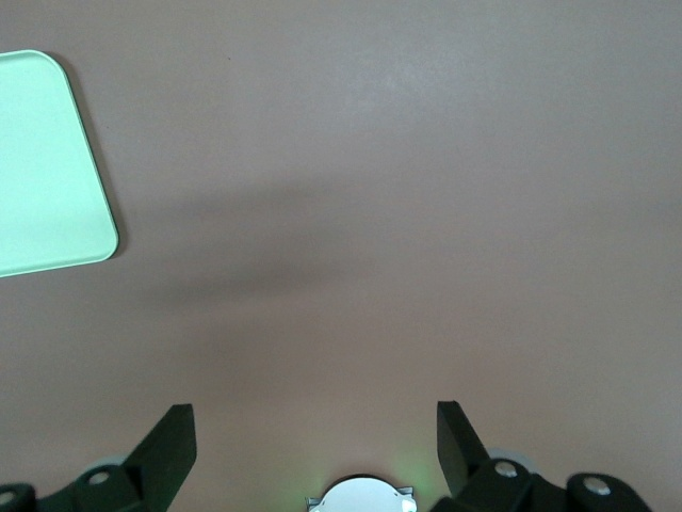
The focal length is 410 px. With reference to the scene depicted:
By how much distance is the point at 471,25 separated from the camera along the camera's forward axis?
49.4cm

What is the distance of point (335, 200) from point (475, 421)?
0.43m

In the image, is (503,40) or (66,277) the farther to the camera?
(66,277)

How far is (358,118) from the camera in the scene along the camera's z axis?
1.718 ft

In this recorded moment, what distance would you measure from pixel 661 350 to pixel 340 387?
0.50 m

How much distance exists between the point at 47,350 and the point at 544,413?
778mm

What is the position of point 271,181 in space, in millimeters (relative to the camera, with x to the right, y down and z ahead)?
(-96, -100, 545)

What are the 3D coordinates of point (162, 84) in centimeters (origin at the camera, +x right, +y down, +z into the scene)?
(-22.4, -21.4, 50.6)

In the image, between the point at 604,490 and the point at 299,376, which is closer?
the point at 604,490

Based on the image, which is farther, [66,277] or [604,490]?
[66,277]

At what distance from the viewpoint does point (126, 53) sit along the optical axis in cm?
49.4

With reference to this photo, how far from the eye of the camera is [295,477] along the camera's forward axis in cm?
69.0

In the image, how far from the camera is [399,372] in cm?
63.5

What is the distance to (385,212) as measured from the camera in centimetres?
56.1

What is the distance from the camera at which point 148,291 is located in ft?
1.92

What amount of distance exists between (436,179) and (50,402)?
26.51 inches

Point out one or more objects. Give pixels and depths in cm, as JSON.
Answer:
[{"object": "tray", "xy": [43, 161], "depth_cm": 52.6}, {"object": "table", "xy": [313, 415], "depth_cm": 65.4}]

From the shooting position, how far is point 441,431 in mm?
138
